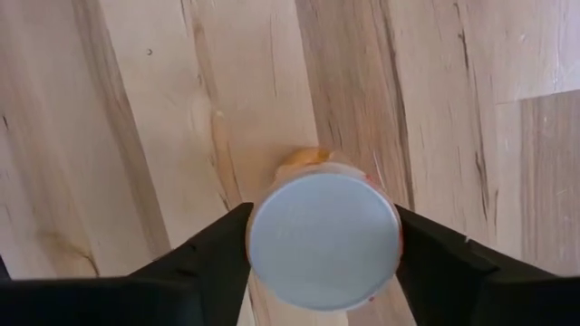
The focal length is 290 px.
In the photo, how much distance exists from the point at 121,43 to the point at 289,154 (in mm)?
96

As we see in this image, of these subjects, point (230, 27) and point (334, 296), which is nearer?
point (334, 296)

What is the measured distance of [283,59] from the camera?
140 millimetres

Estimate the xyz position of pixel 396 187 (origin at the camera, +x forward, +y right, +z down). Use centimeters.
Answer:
(15.2, 5.2, 1.2)

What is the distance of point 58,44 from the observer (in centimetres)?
14.0

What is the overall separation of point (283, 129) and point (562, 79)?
0.445 ft

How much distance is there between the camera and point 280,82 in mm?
142

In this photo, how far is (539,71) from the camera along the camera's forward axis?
5.48 inches

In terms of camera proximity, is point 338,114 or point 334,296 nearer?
point 334,296

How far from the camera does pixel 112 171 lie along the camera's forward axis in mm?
152

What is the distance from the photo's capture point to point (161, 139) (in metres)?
0.148

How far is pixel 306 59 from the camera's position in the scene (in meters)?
0.140

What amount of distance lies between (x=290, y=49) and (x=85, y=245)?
0.500 feet

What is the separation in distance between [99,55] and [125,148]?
0.046 metres

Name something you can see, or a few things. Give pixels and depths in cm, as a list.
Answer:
- bottle (323, 240): 8.6 cm

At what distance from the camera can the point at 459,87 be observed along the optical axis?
0.463 ft

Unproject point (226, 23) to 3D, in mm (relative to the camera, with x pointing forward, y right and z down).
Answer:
(137, -33, -65)
